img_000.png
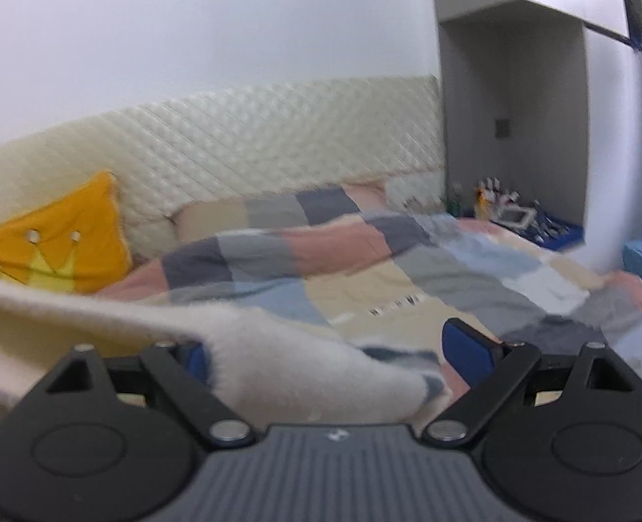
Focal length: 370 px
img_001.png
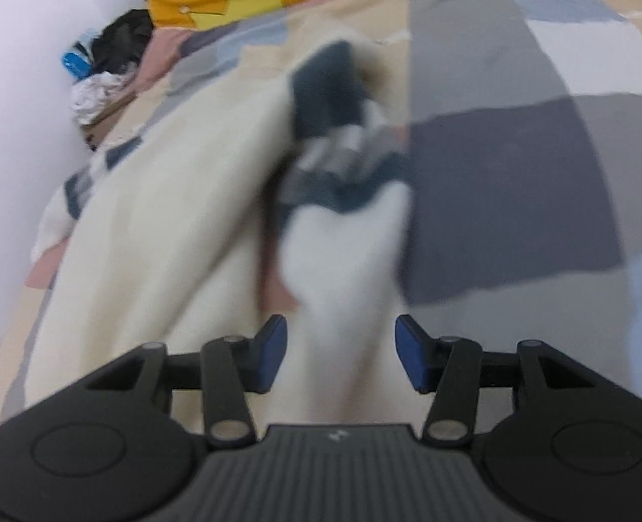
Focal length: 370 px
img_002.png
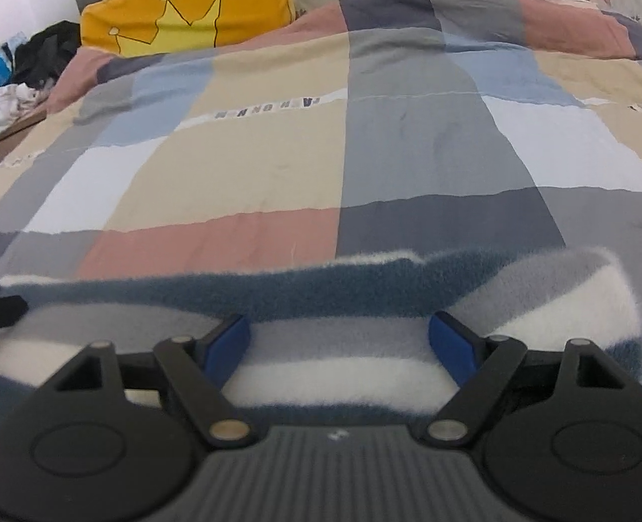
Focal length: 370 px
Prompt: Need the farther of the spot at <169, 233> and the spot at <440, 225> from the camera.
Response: Of the two, the spot at <169, 233> and the spot at <440, 225>, the farther is the spot at <169, 233>.

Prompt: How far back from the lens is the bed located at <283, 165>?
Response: The range from the camera to the bed located at <283, 165> is 347 millimeters.

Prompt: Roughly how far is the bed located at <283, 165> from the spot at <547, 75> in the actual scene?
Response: The actual distance between the bed located at <283, 165> and the spot at <547, 75> is close to 444 millimeters.

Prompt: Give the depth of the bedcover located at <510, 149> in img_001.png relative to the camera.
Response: The bedcover located at <510, 149> in img_001.png has a depth from the camera of 264 millimeters.

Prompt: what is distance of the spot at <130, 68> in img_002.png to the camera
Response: The spot at <130, 68> in img_002.png lies at roughly 665 millimeters from the camera.

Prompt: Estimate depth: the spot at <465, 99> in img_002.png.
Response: The picture puts the spot at <465, 99> in img_002.png at a depth of 394 millimeters.

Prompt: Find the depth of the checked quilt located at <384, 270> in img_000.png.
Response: The camera sees the checked quilt located at <384, 270> in img_000.png at a depth of 908 millimeters.

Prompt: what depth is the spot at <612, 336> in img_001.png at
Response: The distance between the lens and the spot at <612, 336> in img_001.png is 162 millimeters.

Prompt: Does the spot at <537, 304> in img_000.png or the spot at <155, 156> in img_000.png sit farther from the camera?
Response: Of the pair the spot at <537, 304> in img_000.png and the spot at <155, 156> in img_000.png, the one farther out is the spot at <155, 156> in img_000.png.

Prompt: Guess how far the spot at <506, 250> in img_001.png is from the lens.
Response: The depth of the spot at <506, 250> in img_001.png is 224 millimeters.

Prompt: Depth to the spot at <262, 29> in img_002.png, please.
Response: From where the picture was taken, the spot at <262, 29> in img_002.png is about 731 millimeters away.

